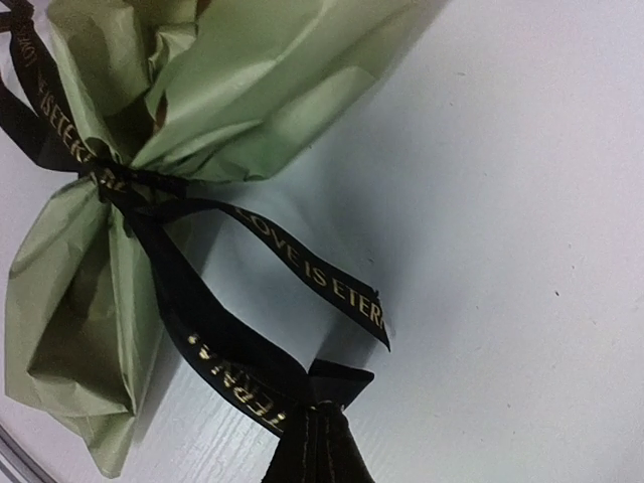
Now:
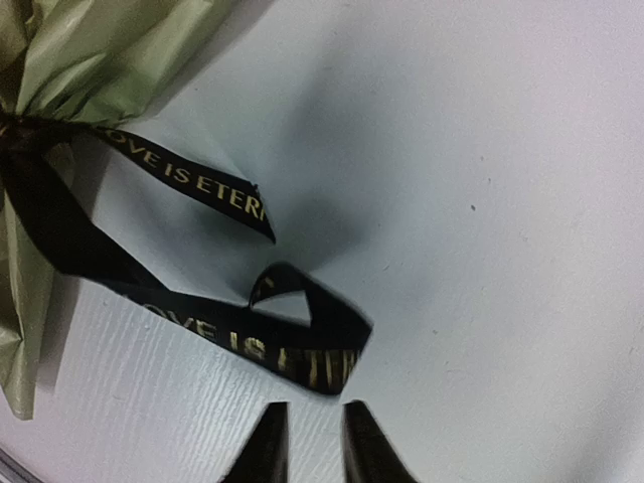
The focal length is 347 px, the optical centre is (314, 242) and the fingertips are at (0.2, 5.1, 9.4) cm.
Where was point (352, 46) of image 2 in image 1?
[467, 122]
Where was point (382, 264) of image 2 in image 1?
[475, 344]
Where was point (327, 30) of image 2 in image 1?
[443, 100]
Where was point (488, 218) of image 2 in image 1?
[568, 304]
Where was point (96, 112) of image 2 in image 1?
[219, 170]
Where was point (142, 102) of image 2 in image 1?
[272, 165]
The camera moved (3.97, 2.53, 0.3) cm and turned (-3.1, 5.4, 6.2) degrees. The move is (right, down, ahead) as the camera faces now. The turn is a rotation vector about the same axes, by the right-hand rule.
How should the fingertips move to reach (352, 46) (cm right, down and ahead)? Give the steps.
In image 1: (467, 122)
Lens distortion: too large to triangulate
Depth by eye ~ 17.6 cm
Right of the camera ~ 2.2 cm
Down from the camera ~ -11.1 cm
From the fingertips = (right, down, depth) - fingertips = (2.2, -11.1, 17.6) - (0.2, 5.1, 9.4) = (2.0, -16.2, 8.2) cm
Between the fingers? no
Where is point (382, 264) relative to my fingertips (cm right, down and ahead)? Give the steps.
In image 1: (475, 344)
Lens distortion: too large to triangulate
Depth by eye ~ 17.3 cm
Right of the camera = (x - centre x) * depth / focal length = (382 - 314) * 17.3 / 347 = 3.4 cm
Down from the camera = (y - centre y) * depth / focal length = (264 - 242) * 17.3 / 347 = 1.1 cm
From the fingertips = (right, down, depth) - fingertips = (3.4, 1.1, 17.3) - (0.2, 5.1, 9.4) = (3.2, -4.0, 7.9) cm
Between the fingers? no
